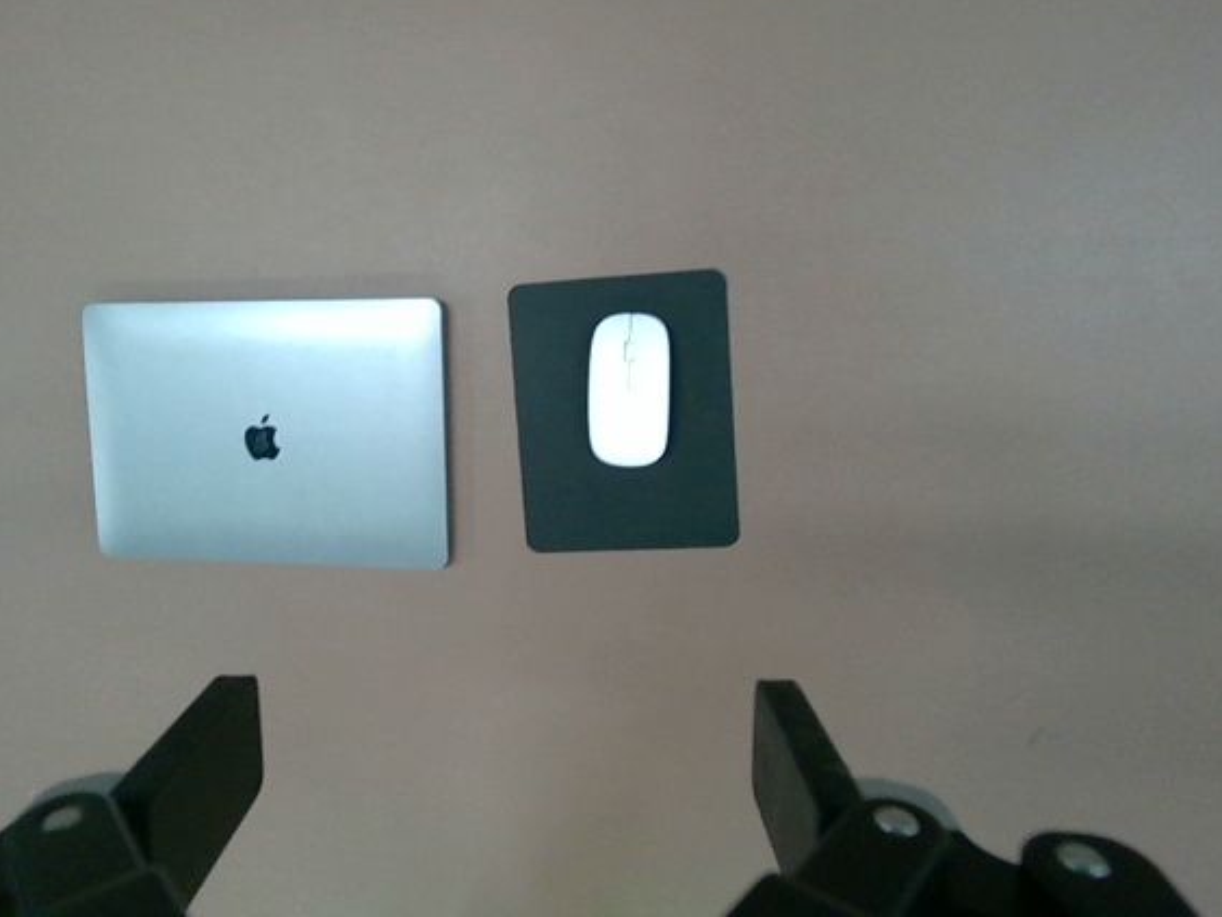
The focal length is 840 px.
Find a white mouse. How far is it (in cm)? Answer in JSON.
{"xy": [627, 386], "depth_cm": 61.9}
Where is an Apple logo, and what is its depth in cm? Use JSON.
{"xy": [261, 445], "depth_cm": 66.9}
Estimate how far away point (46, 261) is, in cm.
68.8
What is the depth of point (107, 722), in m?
0.727
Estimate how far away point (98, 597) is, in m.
0.715
